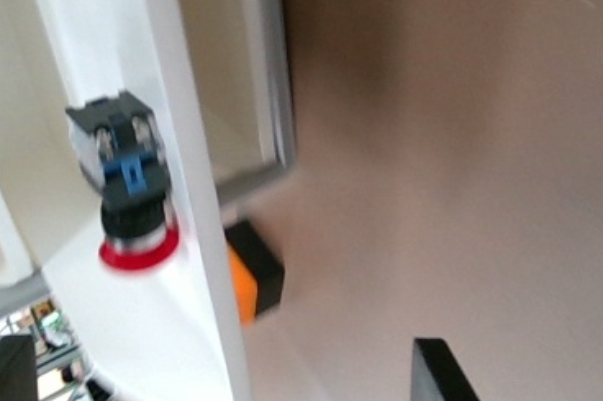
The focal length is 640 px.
1. How much approach distance remains between the fingertips and the button seen at <131, 208>? Use millimeters.
about 115 millimeters
2. Work out how far left or right the button seen at <131, 208> is from the claw. Use millimeters.
left 47 millimeters
3. Is the button seen at <131, 208> higher or lower than the gripper's aim point in the wrist camera, and by what distance? Use millimeters.
up 19 millimeters
